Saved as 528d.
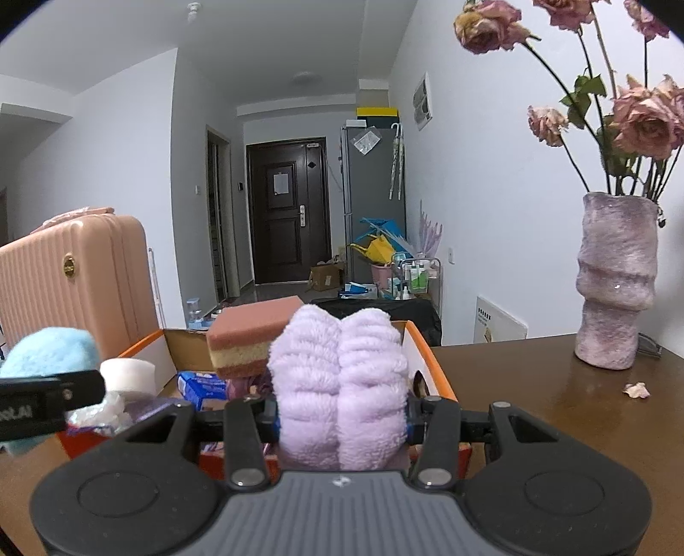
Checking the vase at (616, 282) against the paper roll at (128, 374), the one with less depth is the paper roll.
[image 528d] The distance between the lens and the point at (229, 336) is 0.18 metres.
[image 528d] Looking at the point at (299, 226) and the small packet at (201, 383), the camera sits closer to the small packet at (201, 383).
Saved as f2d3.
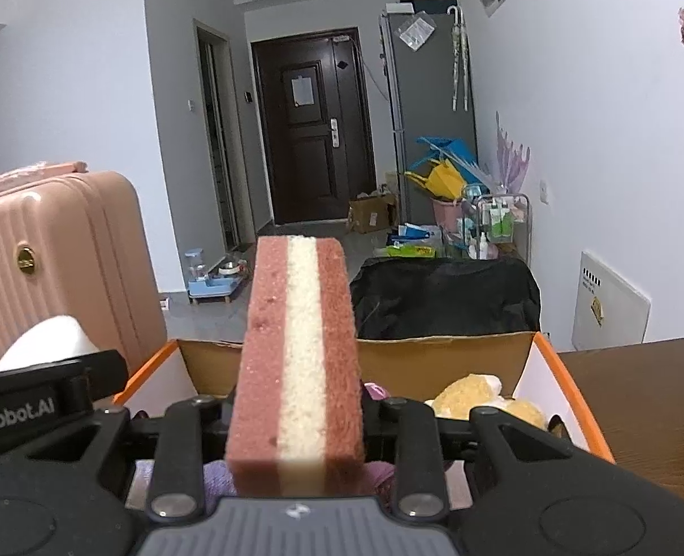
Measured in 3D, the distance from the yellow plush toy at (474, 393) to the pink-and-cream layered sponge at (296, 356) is 0.22 metres.
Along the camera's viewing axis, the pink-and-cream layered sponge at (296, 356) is 0.10 metres out.
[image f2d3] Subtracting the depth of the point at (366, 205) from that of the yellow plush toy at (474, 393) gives -3.76 metres.
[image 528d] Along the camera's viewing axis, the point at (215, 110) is 2.99 metres out.
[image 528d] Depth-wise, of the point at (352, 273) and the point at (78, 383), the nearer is the point at (78, 383).
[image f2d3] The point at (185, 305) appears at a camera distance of 2.76 metres.
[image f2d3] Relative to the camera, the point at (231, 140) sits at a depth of 3.67 metres.
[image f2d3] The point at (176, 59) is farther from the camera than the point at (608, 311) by 1.50 metres.
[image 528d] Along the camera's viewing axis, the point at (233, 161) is 3.74 metres out.
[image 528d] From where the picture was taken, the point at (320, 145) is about 4.18 metres away.
